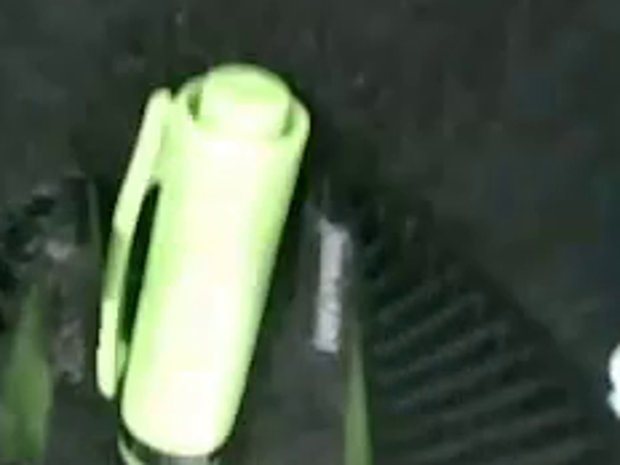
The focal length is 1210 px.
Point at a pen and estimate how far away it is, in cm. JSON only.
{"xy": [217, 159], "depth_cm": 10.9}
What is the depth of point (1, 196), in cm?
12.2
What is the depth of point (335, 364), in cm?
12.8
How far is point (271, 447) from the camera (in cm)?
13.6
